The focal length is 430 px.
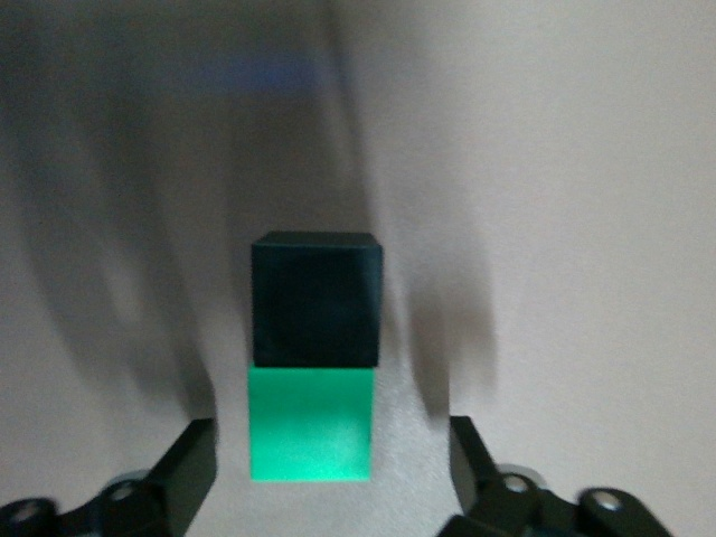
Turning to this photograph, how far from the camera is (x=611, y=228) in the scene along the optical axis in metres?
0.154

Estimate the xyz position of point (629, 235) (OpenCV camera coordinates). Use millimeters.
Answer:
(97, -13, 155)

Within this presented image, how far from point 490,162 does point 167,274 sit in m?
0.118

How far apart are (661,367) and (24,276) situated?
0.231 m

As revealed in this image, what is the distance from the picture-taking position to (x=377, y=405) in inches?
6.22

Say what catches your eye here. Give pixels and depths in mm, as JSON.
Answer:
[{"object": "green cube", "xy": [310, 425], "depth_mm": 126}, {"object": "black cube", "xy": [317, 297], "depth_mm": 119}]

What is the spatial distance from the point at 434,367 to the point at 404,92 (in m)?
0.097

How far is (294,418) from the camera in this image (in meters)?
0.125

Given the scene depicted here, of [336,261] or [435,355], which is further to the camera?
[435,355]

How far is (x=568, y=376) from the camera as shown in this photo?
0.161 metres

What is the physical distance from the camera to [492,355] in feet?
0.519

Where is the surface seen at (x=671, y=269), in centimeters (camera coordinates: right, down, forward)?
(11.4, 0.0, 15.8)

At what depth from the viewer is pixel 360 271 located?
118mm

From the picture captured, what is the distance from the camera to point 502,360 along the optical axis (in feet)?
0.520

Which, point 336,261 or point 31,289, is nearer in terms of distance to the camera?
point 336,261

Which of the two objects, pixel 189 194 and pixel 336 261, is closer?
pixel 336 261

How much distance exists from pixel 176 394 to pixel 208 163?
0.082m

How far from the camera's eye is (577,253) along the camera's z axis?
155 mm
